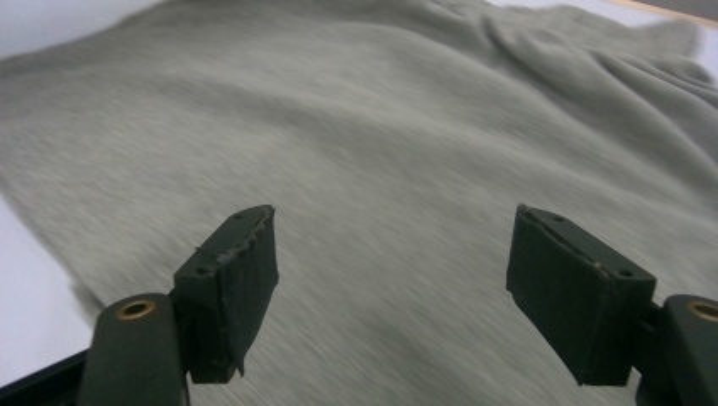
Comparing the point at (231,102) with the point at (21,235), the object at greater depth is the point at (231,102).
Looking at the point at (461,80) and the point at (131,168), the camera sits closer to the point at (131,168).
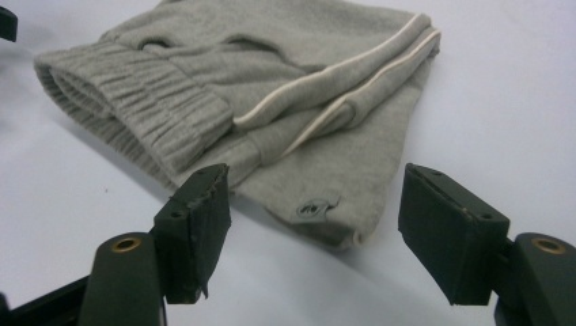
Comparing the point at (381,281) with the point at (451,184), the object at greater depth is the point at (381,281).
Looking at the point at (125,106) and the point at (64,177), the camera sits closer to the point at (125,106).
